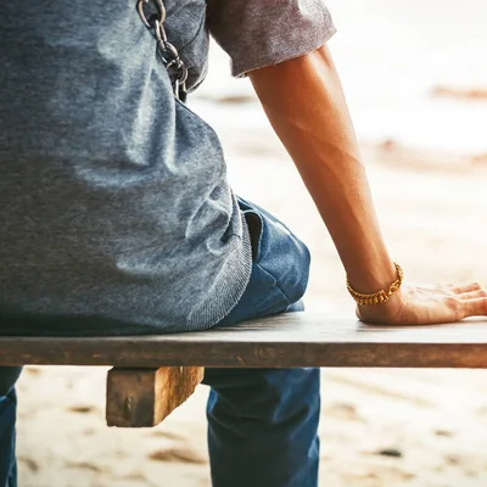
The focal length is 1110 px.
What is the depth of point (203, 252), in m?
1.180
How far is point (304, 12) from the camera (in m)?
1.187
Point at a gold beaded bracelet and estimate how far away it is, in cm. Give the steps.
Location: (380, 294)
Endpoints: (356, 300), (402, 280)
Size in the image = √((402 - 356)² + (300 - 280)²) = 50 px
True size ≈ 5.8 cm
Distance from the camera = focal length × true size / size in the image = 1110 × 5.8 / 50 = 128.8 cm
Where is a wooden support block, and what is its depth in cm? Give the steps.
Location: (147, 393)
Endpoints: (106, 408), (202, 375)
Size in the image = √((202 - 106)² + (408 - 375)²) = 102 px
True size ≈ 10.6 cm
Distance from the camera = focal length × true size / size in the image = 1110 × 10.6 / 102 = 115.4 cm
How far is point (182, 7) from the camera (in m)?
1.146
